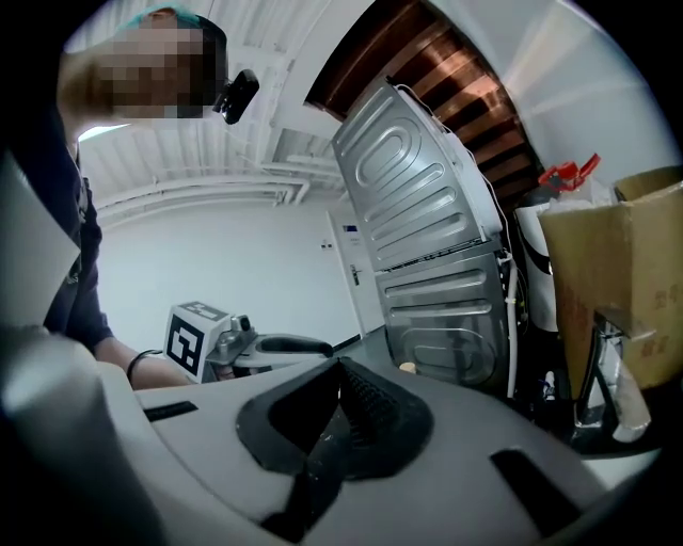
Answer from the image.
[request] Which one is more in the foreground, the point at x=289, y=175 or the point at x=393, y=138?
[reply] the point at x=393, y=138
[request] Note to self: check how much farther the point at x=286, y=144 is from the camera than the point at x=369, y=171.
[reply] 34.5 inches
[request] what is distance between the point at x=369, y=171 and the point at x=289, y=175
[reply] 60.0 inches
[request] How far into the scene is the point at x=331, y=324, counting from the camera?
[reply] 82.7 inches
